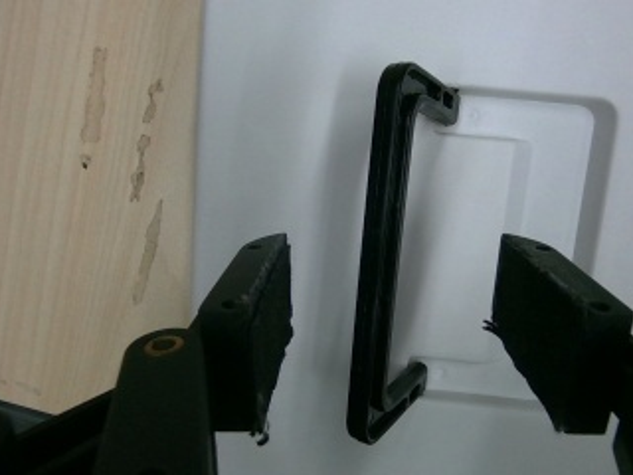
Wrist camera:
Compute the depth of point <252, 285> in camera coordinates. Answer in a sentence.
The camera's distance to point <252, 285> comes out to 0.082 metres.
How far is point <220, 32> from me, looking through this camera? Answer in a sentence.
From the lens, point <220, 32> is about 0.153 metres away.
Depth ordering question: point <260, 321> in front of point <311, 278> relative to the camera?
yes
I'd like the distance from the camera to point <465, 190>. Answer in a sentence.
The depth of point <465, 190> is 0.146 metres.
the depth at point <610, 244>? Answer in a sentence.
The range from the camera to point <610, 244> is 0.140 metres.
